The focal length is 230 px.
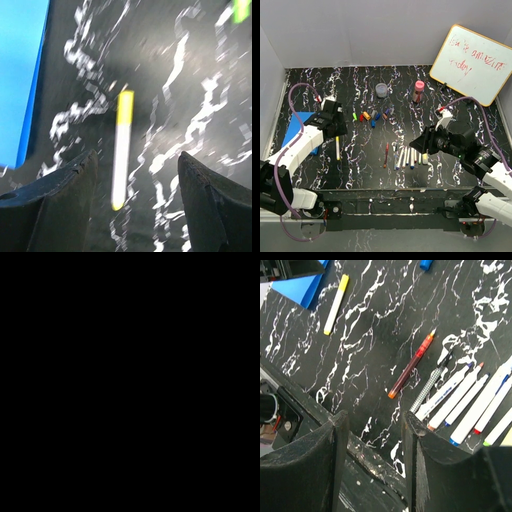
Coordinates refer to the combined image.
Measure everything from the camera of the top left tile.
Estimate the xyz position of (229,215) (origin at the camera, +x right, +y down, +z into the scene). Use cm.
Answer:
(2.9, 2.5, 6.2)

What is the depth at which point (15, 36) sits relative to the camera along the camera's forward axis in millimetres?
202

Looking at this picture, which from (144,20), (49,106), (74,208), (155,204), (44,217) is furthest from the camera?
(155,204)

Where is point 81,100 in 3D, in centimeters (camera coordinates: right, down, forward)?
(-4.3, -2.5, 22.3)

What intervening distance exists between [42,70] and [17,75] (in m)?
0.022

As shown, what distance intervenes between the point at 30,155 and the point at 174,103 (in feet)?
0.512

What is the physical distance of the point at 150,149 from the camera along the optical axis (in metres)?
0.232

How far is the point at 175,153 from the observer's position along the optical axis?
232 millimetres

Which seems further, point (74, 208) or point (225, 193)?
point (74, 208)

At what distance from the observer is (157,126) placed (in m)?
0.226

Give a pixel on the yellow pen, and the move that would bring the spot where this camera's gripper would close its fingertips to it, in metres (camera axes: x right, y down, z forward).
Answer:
(121, 149), offset (-0.011, 0.004, 0.077)

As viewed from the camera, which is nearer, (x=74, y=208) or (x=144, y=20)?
(x=74, y=208)

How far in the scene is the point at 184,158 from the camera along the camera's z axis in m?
0.127

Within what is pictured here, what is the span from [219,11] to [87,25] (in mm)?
119

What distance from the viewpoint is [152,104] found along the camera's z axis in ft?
0.726

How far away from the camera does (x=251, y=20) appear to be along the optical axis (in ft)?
0.655

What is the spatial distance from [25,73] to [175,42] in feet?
0.451

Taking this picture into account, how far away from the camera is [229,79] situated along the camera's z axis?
0.213 metres
